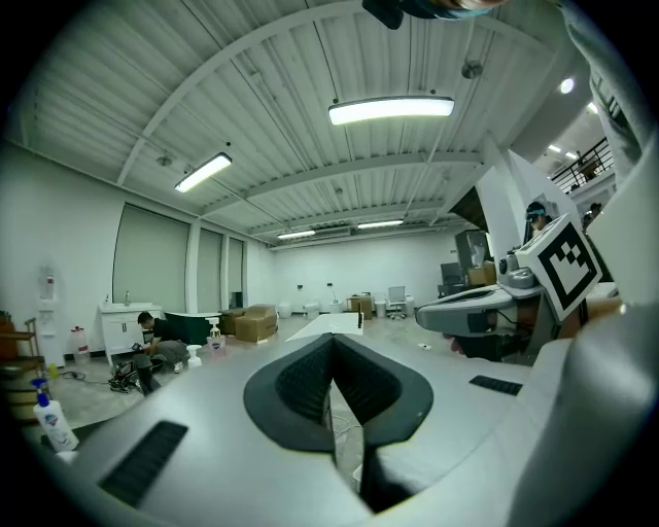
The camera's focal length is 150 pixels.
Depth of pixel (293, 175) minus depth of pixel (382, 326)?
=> about -3.4 feet
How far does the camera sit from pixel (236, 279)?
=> about 13.8 feet
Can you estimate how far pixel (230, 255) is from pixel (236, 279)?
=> about 2.4 feet
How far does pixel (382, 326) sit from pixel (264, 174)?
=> about 12.8 feet
